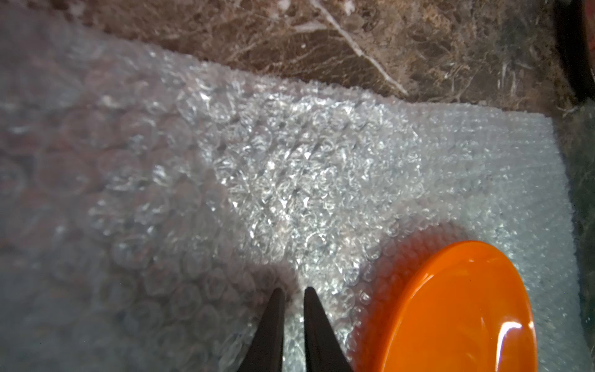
Aiming the tool tip at the orange plate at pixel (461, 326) without moving forward requires 108 millimeters right and 51 millimeters down.
Lining up the fingers on the bubble wrap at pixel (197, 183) means moving them 40 millimeters left and 47 millimeters up.
